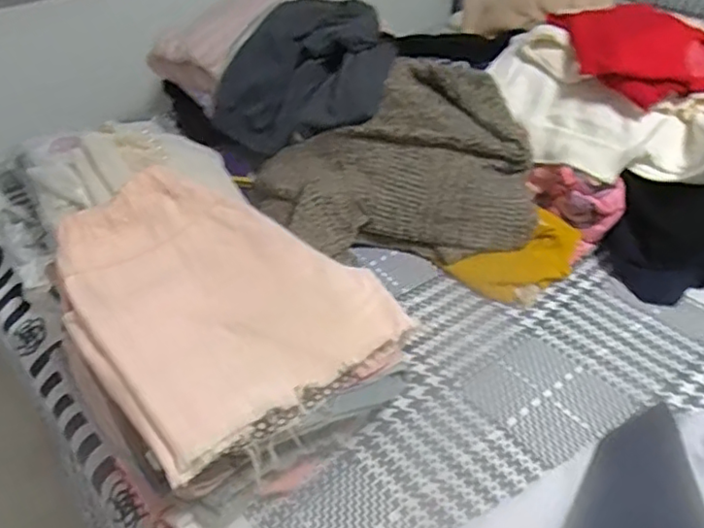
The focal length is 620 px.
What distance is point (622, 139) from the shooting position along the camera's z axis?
0.861 metres

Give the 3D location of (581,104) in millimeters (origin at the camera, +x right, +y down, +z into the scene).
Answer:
(330, -230, 895)

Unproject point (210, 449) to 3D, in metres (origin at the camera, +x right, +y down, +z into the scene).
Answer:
(-0.116, 0.153, 0.514)

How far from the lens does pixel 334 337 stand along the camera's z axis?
60.6 centimetres

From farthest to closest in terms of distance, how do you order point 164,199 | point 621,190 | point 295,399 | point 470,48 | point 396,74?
point 470,48 > point 396,74 > point 621,190 > point 164,199 > point 295,399

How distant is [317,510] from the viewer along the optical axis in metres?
0.605

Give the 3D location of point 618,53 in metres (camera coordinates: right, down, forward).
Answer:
(0.373, -0.295, 0.872)

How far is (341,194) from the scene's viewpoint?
2.900ft

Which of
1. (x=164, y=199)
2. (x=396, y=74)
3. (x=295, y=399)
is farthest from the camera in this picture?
(x=396, y=74)

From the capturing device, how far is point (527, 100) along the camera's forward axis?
3.079 feet

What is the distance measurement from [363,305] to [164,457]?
239mm

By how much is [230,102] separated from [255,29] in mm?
137

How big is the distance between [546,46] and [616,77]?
0.118m

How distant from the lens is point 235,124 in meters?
1.084

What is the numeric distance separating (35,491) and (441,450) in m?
1.222

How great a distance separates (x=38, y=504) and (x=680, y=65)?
5.203 feet

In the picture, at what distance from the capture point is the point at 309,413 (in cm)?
57.7

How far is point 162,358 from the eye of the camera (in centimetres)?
59.0

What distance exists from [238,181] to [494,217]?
436mm

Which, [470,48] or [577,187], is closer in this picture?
[577,187]

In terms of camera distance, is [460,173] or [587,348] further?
[460,173]

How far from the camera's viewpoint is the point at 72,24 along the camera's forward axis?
125.4cm

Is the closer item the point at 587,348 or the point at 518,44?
the point at 587,348
